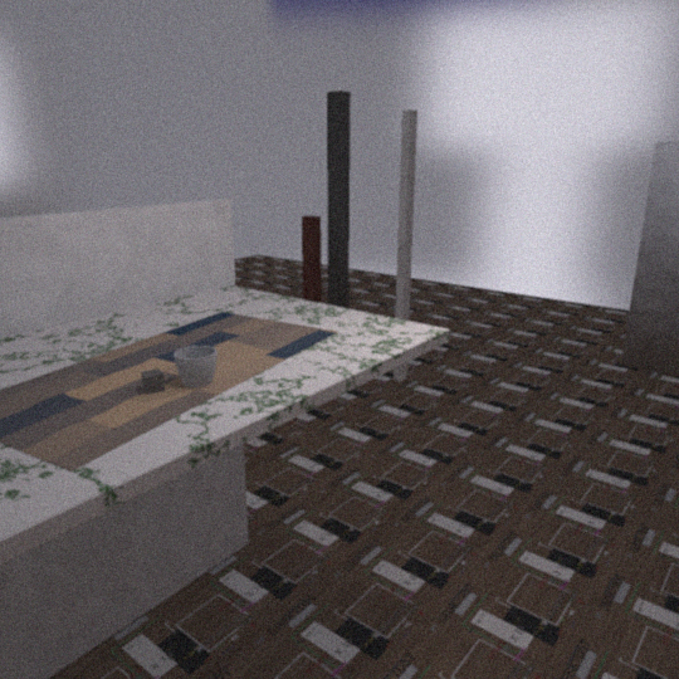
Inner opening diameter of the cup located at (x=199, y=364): 6.3 cm
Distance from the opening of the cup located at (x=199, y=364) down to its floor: 5.1 cm
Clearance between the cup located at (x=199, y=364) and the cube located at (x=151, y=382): 2.4 cm
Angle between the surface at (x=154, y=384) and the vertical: 0°
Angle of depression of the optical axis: 18°
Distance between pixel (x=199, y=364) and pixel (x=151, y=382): 8.0 cm
